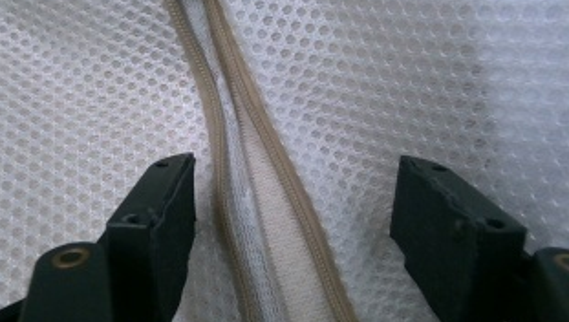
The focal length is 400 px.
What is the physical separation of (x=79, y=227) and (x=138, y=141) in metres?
0.03

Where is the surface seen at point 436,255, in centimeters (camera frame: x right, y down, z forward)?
(2.8, 1.7, 7.6)

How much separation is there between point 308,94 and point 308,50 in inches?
0.45

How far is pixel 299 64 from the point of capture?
0.10 m

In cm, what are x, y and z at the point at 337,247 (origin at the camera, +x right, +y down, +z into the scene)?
(1.2, 2.0, 9.2)

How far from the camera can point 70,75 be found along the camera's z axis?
10.4 cm

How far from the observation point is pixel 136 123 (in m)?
0.10

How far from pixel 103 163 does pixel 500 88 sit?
0.09 metres

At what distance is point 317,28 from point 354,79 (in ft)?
0.05

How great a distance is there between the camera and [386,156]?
0.317ft

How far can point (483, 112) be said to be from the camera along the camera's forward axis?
89 mm

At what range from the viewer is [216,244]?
9.0cm

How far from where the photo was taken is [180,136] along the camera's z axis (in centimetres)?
9.9

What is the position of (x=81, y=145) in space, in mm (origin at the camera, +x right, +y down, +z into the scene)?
(-51, -4, 97)

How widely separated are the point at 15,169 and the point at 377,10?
95 millimetres

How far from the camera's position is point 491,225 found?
67mm

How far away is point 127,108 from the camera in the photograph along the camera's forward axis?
0.10 metres
